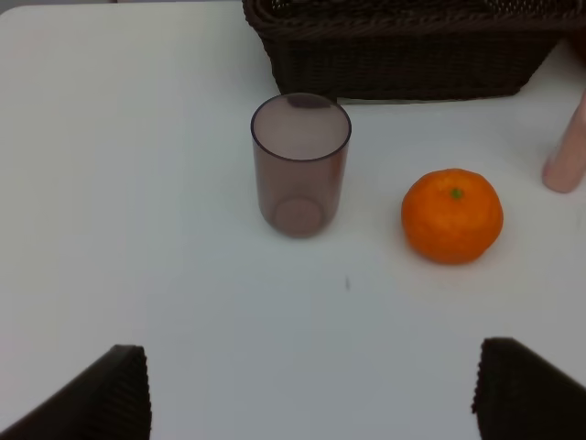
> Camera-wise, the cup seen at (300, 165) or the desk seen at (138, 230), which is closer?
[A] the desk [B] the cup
B
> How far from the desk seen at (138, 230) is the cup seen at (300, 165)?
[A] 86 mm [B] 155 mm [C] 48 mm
B
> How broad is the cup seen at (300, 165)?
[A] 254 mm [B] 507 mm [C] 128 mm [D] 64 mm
D
